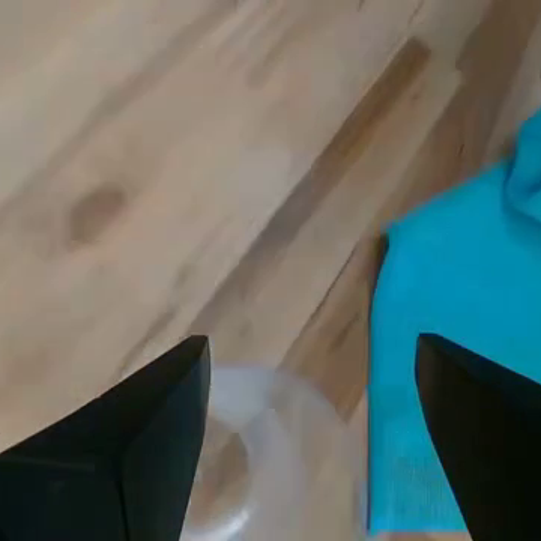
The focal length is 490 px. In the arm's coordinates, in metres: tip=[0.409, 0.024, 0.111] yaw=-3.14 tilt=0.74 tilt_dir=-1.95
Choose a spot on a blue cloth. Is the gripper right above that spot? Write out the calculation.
Blue cloth: pixel (531, 271)
Going straight down, the gripper lands at: (209, 391)
Error right in the picture ≈ 0.188 m
Error up in the picture ≈ 0.075 m
Picture right, in the arm's axes = (cos(yaw), sin(yaw)) = (cos(-3.14), sin(-3.14)) = (-1.000, -0.002)
Picture up, in the arm's axes = (-sin(yaw), cos(yaw)) = (0.002, -1.000)
Move = error right × picture right + error up × picture up = 0.188 × (-1.000, -0.002) + 0.075 × (0.002, -1.000) = (-0.188, -0.075) m
New position = tip + move = (0.409, 0.024) + (-0.188, -0.075) = (0.221, -0.051) m
Distance to move = √((-0.188)² + (-0.075)²) = 0.202 m
Lined up (within 0.02 m)? 0.202 ≥ 0.02, so no
